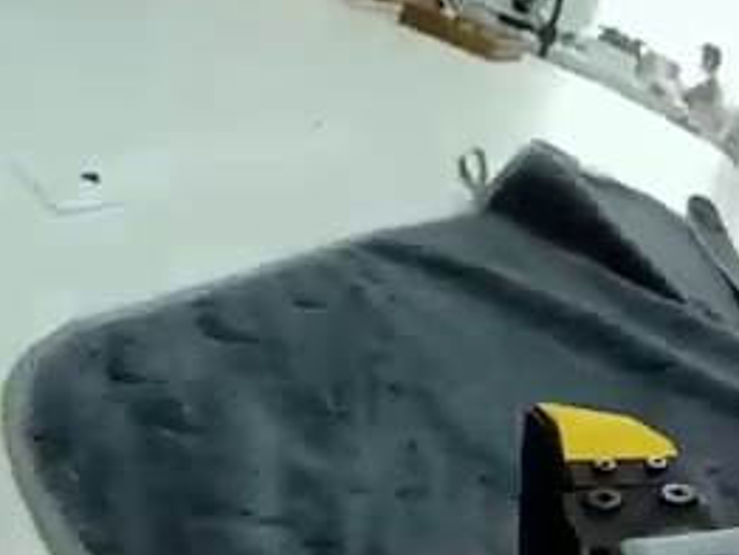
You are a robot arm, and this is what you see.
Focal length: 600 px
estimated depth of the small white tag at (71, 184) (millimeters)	257
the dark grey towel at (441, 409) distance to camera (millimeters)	217
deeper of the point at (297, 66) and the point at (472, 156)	point at (297, 66)
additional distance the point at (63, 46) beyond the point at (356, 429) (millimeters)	226
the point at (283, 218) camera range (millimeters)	308
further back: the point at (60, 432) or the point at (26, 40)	point at (26, 40)
